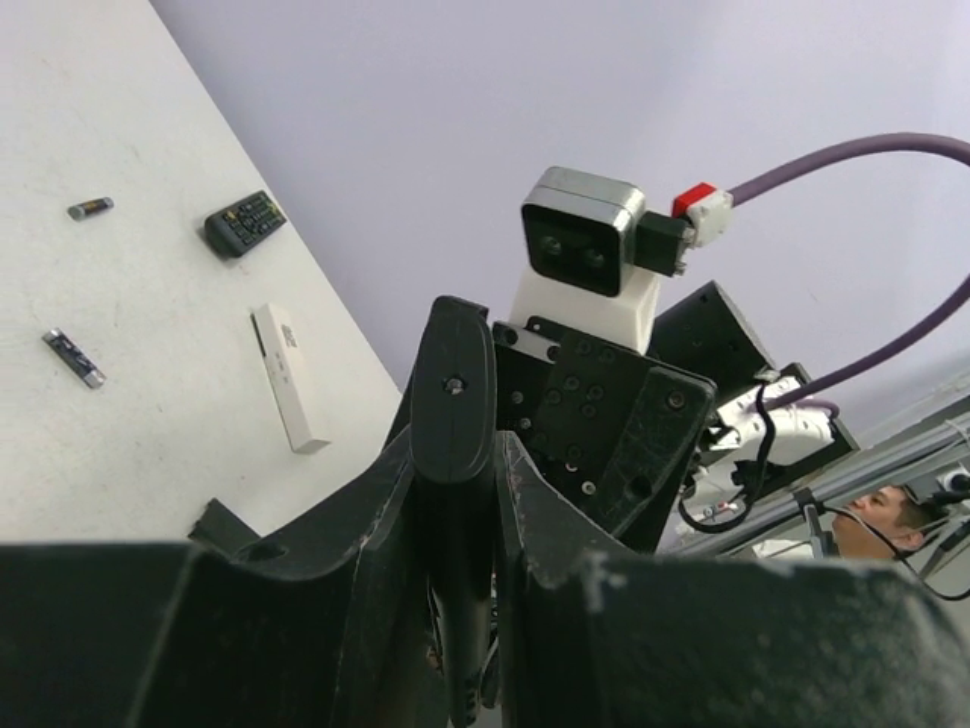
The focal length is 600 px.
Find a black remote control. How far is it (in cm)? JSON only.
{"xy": [237, 228], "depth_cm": 59.7}
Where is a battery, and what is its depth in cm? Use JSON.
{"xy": [55, 337], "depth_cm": 36.4}
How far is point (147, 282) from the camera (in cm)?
47.3
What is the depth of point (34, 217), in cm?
40.3
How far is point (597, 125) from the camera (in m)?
0.74
